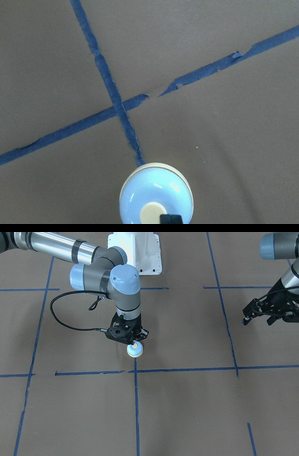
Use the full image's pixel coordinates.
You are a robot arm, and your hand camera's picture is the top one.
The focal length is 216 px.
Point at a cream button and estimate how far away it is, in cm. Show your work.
Location: (150, 213)
Edge pixels: (140, 213), (166, 213)
Span in the image = 166 - 140 = 26 px
True span ≈ 1.9 cm
Depth = focal length * true span / span in the image = 216 * 1.9 / 26 = 15.8 cm
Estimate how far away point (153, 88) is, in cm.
21.0
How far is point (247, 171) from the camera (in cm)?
19.5
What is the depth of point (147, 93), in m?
0.21
